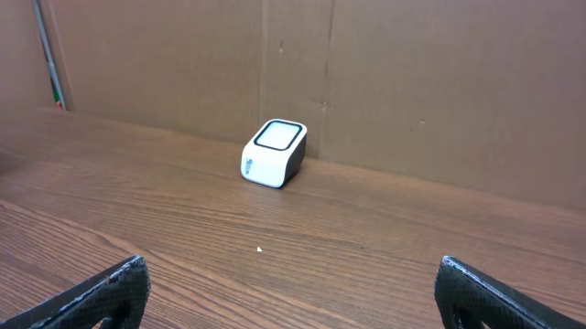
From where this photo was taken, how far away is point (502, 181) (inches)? About 21.6 in from the camera.
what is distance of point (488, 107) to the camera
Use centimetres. Maybe 51.3 cm.
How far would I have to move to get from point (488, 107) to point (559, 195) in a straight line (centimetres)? Around 20.4 cm.
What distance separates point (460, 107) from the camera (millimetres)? Somewhere near 530 mm.
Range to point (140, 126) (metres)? Looks like 0.801 m.
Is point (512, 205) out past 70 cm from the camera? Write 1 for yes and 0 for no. 0
